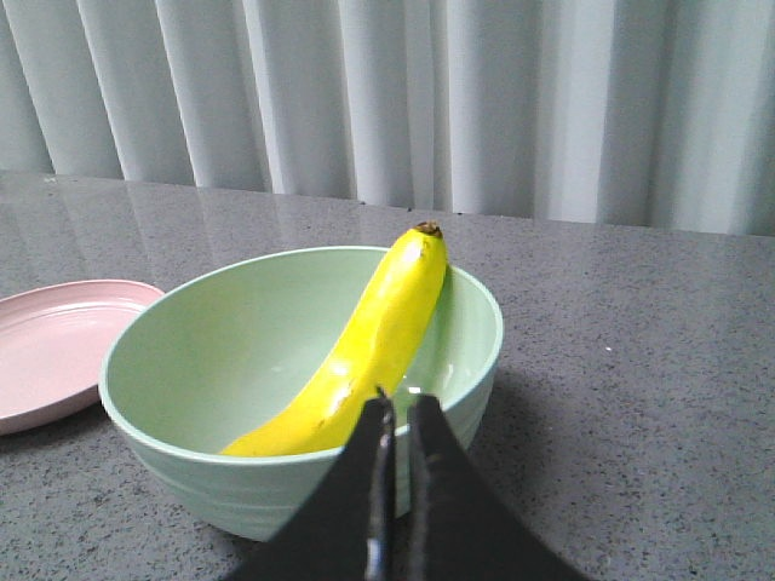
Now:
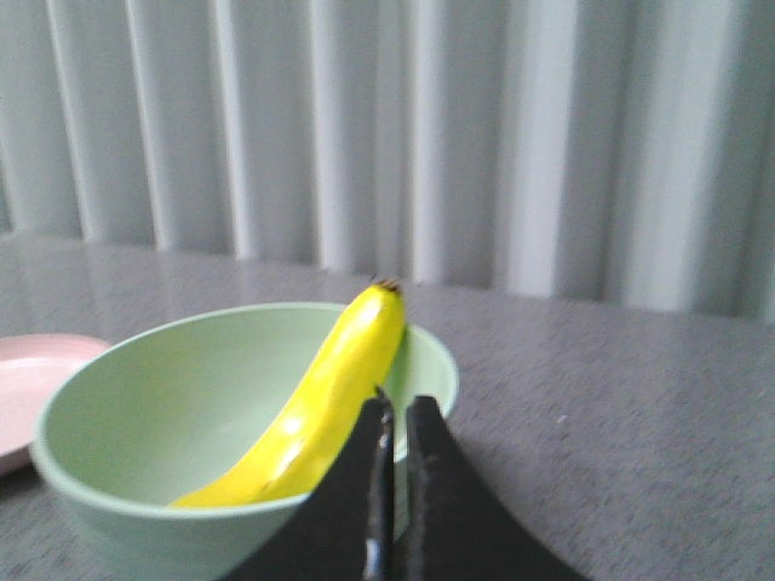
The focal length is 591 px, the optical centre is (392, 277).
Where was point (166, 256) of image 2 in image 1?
[204, 194]
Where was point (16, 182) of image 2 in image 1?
[52, 124]
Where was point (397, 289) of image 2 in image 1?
[438, 232]
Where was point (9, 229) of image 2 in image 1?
[50, 172]
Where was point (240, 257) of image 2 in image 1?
[276, 193]
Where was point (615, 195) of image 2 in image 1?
[666, 111]
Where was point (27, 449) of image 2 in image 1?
[94, 390]
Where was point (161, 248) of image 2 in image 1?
[199, 186]
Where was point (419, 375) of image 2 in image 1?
[464, 316]
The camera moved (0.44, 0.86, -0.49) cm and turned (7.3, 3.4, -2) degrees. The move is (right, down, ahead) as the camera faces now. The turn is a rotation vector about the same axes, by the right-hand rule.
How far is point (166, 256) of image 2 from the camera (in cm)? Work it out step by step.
Same point in image 1: (204, 194)
Lens distortion: small
Without the rotation = (204, 194) rotated by (-7.3, -3.4, 2) degrees = (169, 262)
Shift in y = 262 − 256 = 6 px, too small to triangulate
Depth by eye ≈ 85.7 cm
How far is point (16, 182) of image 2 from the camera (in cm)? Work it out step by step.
Same point in image 1: (52, 124)
Lens distortion: small
Without the rotation = (52, 124) rotated by (-7.3, -3.4, 2) degrees = (18, 186)
Shift in y = 186 − 182 = 4 px, too small to triangulate
Depth by eye ≈ 97.6 cm
